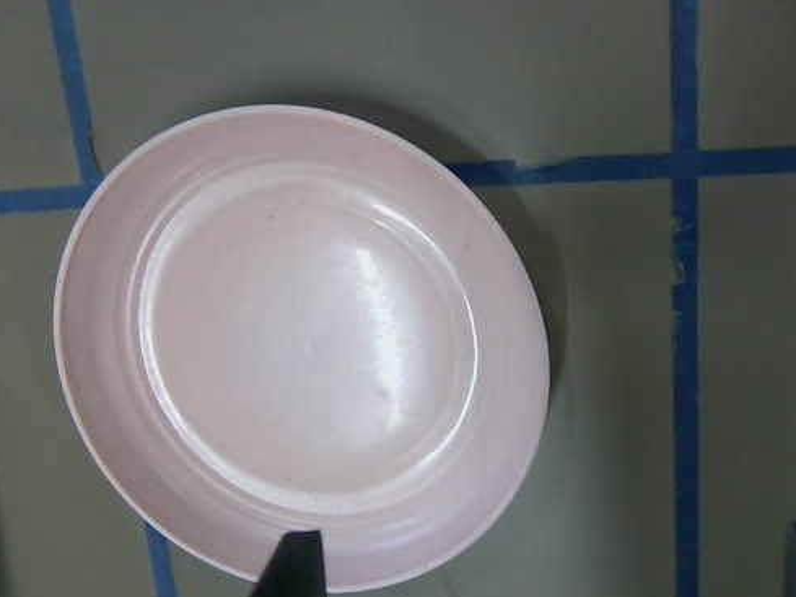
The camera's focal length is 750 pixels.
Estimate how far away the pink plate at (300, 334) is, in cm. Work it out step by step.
Physical size ≈ 20.4 cm
Opposite edges: (56, 310), (547, 383)
Size in the image = sqrt((547 - 56)^2 + (383 - 310)^2) = 496 px
Distance = focal length * physical size / size in the image = 750 * 20.4 / 496 = 30.8 cm
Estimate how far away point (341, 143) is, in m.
0.287
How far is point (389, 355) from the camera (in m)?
0.318
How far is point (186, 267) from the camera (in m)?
0.318
